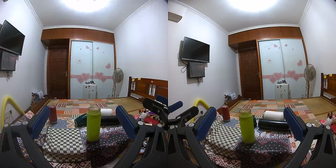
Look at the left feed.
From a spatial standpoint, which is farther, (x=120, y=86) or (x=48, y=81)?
(x=48, y=81)

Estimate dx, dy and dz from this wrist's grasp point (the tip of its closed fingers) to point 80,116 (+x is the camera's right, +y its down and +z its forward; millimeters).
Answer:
(-18, 172, 350)

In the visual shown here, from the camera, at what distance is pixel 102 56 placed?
7.998ft

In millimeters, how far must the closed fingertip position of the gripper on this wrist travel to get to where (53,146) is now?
315

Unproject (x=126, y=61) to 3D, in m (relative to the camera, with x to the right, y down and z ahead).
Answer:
(1.178, -0.634, 1.934)

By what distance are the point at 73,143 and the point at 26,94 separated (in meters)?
1.80

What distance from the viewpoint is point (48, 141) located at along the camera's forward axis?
0.28 m

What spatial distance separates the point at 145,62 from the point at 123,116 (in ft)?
5.65

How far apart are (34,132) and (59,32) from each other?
2.83m

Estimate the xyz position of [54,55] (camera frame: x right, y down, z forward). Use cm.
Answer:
(-114.2, -109.7, 282.0)

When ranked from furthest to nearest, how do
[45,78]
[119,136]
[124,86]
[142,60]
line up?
[45,78] > [124,86] > [142,60] > [119,136]

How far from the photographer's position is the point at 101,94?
2.55m

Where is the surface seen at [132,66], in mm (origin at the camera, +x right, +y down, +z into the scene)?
(1203, -432, 1663)

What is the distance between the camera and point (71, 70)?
7.860 feet

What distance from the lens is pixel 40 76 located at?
245.3cm

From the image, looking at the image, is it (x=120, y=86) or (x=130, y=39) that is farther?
(x=120, y=86)

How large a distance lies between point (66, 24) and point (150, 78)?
2755 mm

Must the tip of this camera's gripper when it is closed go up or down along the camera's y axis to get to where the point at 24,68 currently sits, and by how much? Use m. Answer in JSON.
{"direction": "up", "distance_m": 0.371}

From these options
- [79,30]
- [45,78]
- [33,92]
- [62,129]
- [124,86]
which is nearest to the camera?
[62,129]

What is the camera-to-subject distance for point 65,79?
2943 millimetres

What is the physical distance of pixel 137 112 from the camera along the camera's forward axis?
0.93 meters

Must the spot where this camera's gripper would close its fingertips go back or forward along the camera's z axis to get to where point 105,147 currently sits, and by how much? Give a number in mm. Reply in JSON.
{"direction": "forward", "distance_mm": 140}

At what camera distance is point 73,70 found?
7.883 ft

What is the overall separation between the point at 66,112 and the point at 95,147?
2.701 feet

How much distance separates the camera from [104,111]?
522 mm

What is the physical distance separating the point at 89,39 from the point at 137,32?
1.52 metres
